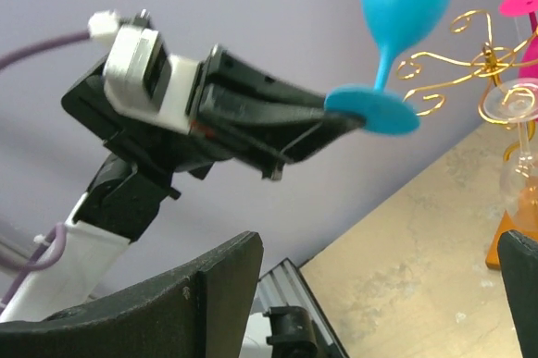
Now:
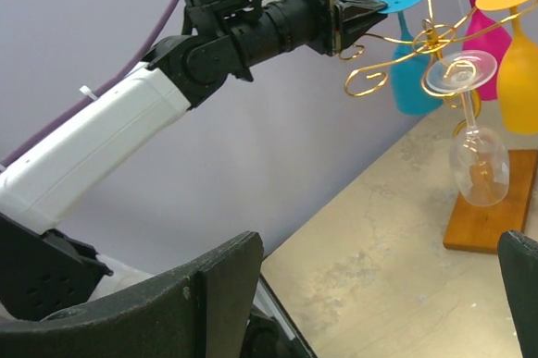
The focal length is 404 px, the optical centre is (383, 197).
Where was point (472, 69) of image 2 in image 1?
[531, 99]
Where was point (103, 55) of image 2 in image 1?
hidden
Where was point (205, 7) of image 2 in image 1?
moved
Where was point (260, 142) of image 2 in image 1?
hidden
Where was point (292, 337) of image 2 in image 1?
[330, 342]
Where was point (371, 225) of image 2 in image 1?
[414, 237]
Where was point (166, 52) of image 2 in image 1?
moved
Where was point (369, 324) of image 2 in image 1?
[407, 337]
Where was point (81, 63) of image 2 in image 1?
hidden
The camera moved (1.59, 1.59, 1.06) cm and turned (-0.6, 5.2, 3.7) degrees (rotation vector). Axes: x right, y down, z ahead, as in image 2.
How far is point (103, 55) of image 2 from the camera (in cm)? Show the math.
Match in image 1: hidden, so can't triangulate
Depth by eye ~ 58.7 cm
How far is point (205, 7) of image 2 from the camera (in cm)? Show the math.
Match in image 1: it moved, so can't triangulate
Depth by eye ~ 39.4 cm
